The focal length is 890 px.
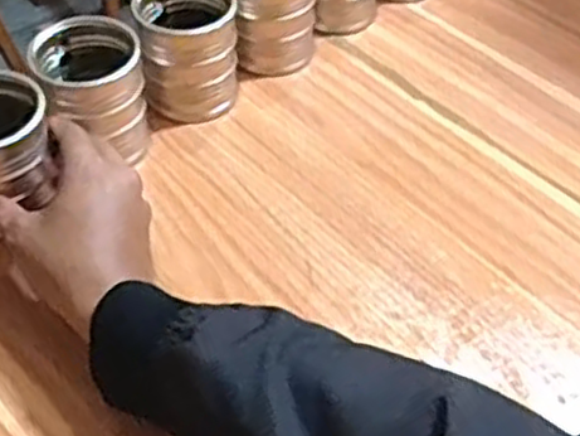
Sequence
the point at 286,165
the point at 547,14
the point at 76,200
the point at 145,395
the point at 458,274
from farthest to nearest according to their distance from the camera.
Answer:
the point at 547,14 → the point at 286,165 → the point at 458,274 → the point at 76,200 → the point at 145,395

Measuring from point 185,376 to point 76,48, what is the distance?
0.29 m

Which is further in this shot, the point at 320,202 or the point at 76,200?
the point at 320,202

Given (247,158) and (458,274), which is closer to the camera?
(458,274)

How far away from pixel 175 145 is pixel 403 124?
177mm

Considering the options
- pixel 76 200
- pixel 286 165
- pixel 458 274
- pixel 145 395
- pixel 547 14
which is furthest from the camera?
pixel 547 14

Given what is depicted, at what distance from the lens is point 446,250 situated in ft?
1.99

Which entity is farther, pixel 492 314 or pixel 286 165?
pixel 286 165

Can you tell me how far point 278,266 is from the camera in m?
0.60

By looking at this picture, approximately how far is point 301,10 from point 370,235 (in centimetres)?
21.0

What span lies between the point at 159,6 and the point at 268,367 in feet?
1.17

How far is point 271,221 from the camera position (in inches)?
24.56

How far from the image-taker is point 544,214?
0.63 meters

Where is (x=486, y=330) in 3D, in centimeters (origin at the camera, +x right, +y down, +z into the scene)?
(12.4, 7.1, 56.0)

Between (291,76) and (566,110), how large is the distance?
22.6 centimetres

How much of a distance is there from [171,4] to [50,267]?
10.33 inches

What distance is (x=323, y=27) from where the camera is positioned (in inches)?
29.89

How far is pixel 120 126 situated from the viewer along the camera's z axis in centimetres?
64.4

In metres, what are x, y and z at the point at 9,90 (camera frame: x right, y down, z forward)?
(-0.188, -0.086, 0.599)

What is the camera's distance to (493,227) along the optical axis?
2.035 feet

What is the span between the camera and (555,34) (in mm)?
770

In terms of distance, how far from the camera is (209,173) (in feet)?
2.15

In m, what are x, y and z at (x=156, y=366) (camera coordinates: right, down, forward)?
(-0.068, 0.076, 0.463)
